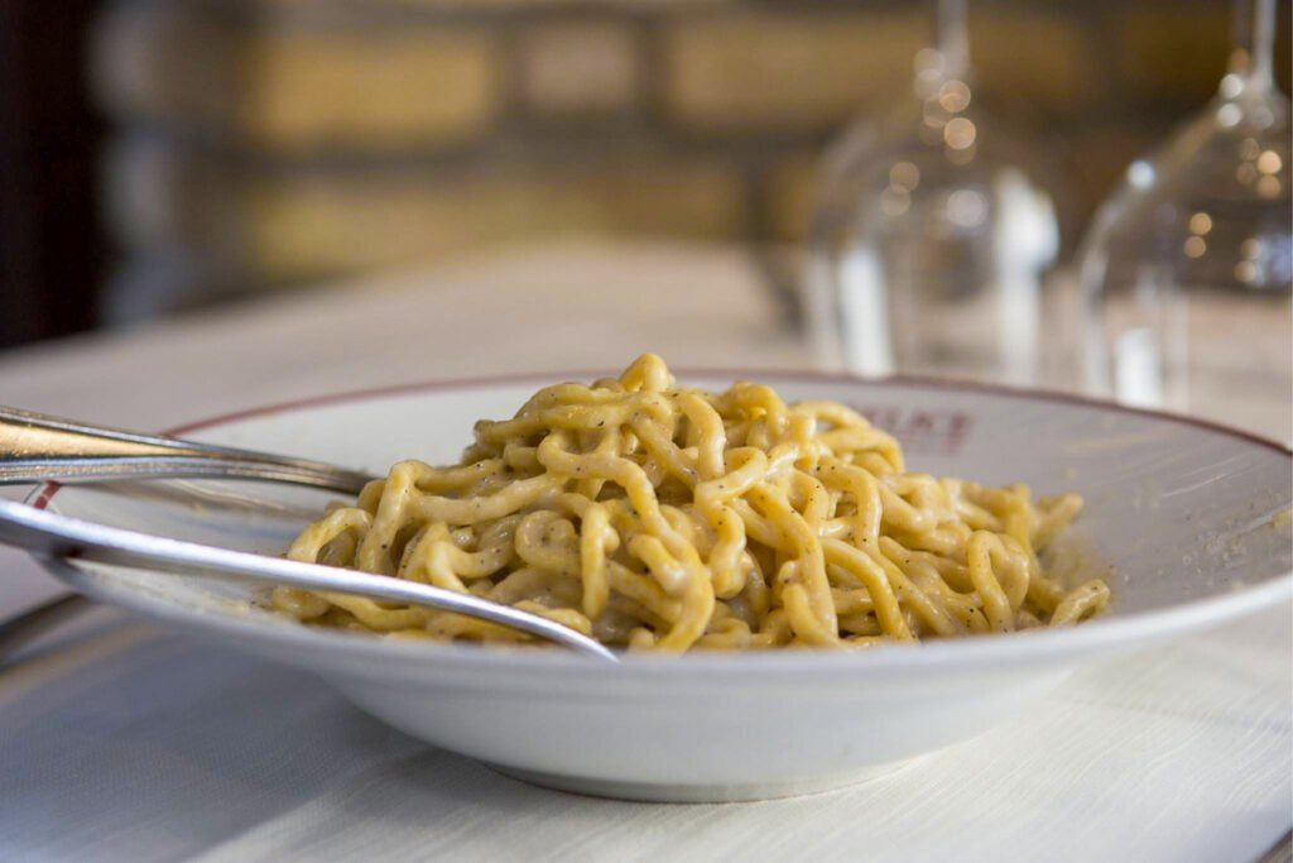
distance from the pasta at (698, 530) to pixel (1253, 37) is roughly 302 mm
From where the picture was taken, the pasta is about 555 mm away.
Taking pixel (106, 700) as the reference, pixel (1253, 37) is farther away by 185 mm.
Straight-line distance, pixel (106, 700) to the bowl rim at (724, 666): 197 mm.
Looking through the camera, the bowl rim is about 432 mm away.
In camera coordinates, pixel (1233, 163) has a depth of 738 mm.
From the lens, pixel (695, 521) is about 558 mm away.
